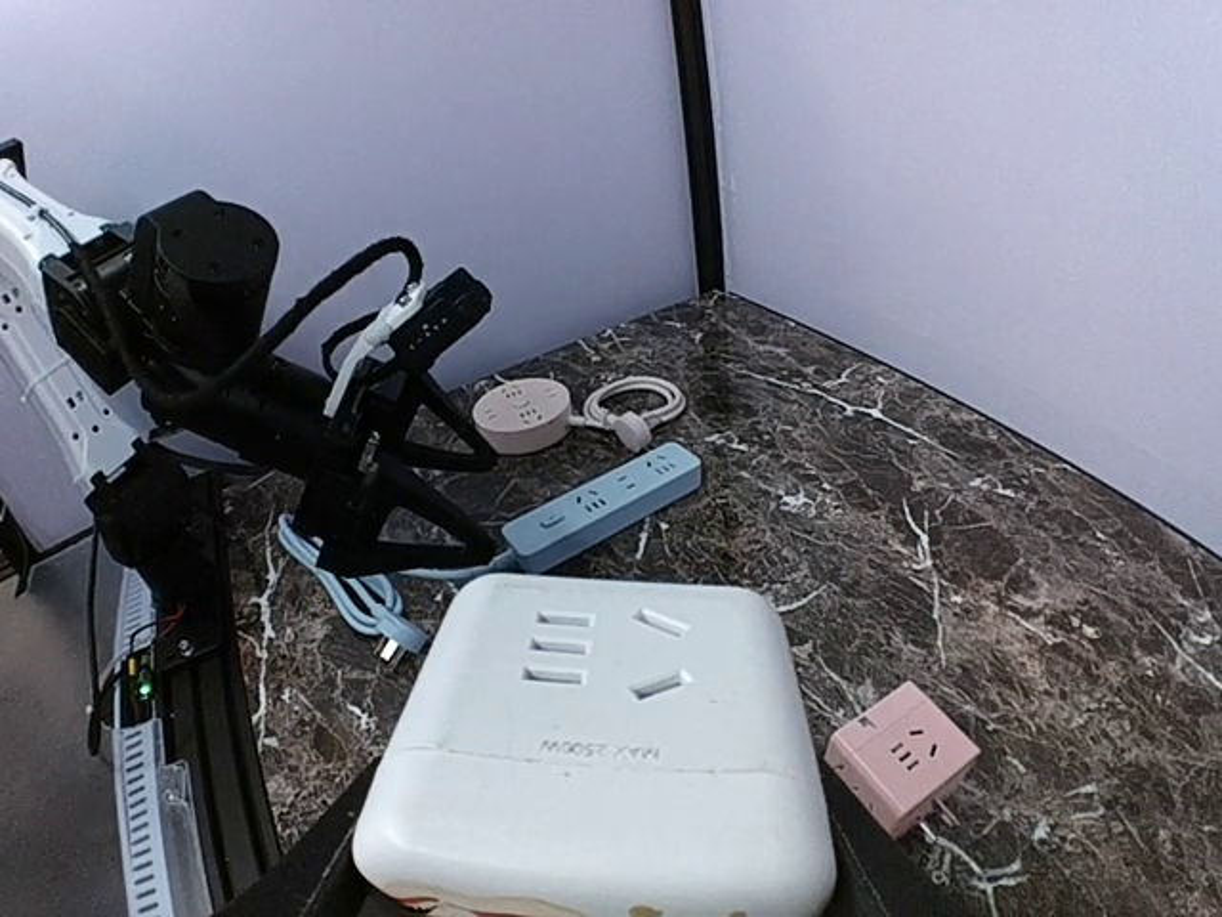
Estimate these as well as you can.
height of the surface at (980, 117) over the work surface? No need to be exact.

Roughly 11 inches

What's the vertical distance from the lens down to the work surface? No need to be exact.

Roughly 14 inches

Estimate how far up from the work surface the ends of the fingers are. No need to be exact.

Roughly 10 inches

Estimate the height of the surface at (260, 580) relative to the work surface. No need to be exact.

Roughly 0 inches

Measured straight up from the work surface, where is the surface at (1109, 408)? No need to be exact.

Roughly 2 inches

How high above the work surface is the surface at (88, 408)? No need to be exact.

Roughly 8 inches

